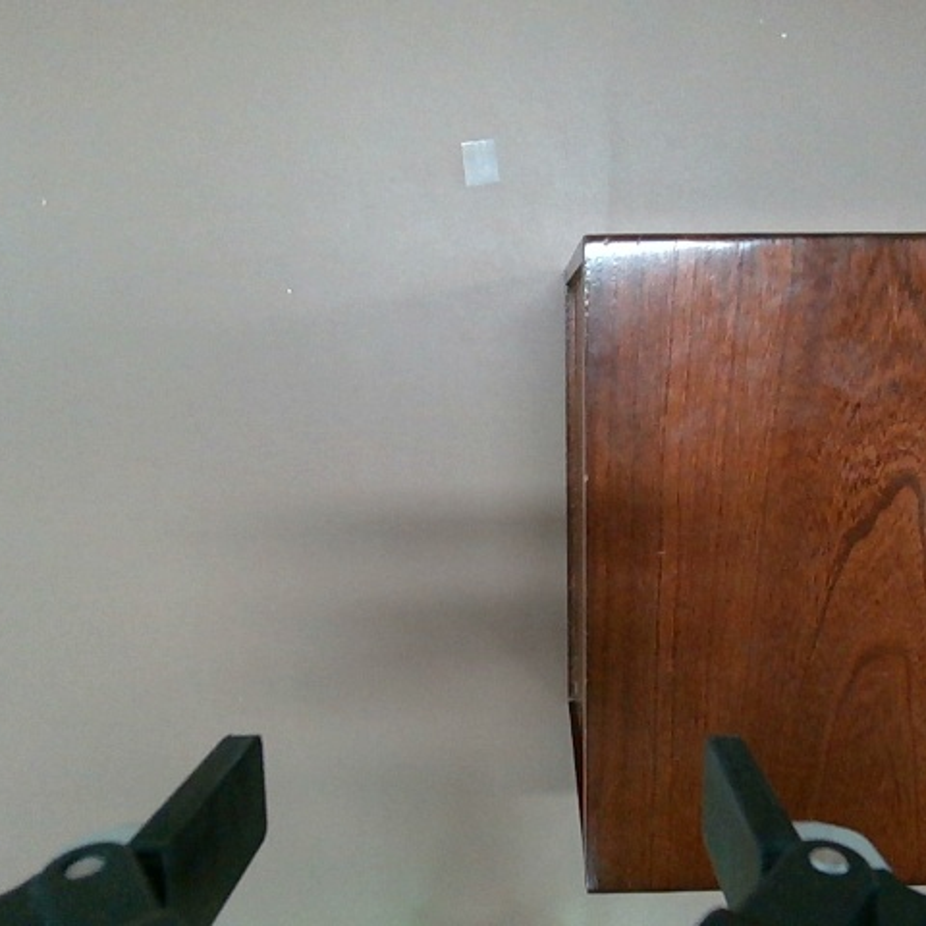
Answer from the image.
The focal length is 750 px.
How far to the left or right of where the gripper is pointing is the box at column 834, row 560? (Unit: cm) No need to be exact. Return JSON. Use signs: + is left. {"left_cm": -16}
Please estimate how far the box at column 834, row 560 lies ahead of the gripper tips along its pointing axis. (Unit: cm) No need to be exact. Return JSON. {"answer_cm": 20}
